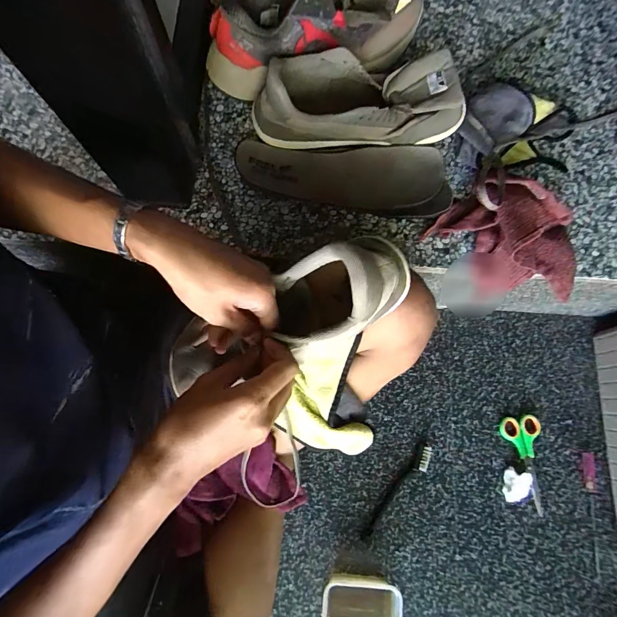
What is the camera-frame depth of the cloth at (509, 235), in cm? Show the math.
Opposite edges: (426, 230), (569, 296)
Physical size parallel to the image plane ~ 20.9 cm
Size in the image = sqrt((569 - 426)**2 + (296 - 230)**2) = 157 px
Focal length ~ 370 px
Distance from the camera = focal length * physical size / size in the image = 370 * 20.9 / 157 = 49.3 cm
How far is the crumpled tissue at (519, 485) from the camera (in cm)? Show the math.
Opposite edges: (511, 467), (511, 503)
Physical size parallel to the image plane ~ 5.7 cm
Size in the image = 503 - 467 = 36 px
Distance from the camera = focal length * physical size / size in the image = 370 * 5.7 / 36 = 58.6 cm
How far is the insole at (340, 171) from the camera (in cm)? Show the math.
Opposite edges: (238, 172), (446, 181)
Physical size parallel to the image plane ~ 28.2 cm
Size in the image = sqrt((446 - 238)**2 + (181 - 172)**2) = 208 px
Distance from the camera = focal length * physical size / size in the image = 370 * 28.2 / 208 = 50.2 cm
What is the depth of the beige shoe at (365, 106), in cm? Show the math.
Opposite edges: (253, 102), (463, 93)
Physical size parallel to the image plane ~ 28.0 cm
Size in the image = sqrt((463 - 253)**2 + (102 - 93)**2) = 210 px
Distance from the camera = focal length * physical size / size in the image = 370 * 28.0 / 210 = 49.3 cm
